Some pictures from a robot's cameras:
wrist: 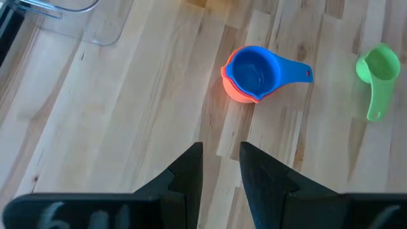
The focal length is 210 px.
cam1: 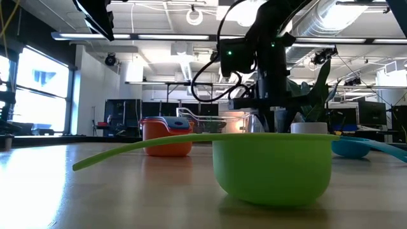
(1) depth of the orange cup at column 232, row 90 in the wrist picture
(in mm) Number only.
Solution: 317
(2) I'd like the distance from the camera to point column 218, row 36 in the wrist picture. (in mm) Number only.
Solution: 369
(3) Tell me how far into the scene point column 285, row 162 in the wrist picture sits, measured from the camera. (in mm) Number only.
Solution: 347
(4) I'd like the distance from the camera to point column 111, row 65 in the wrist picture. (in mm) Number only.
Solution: 338
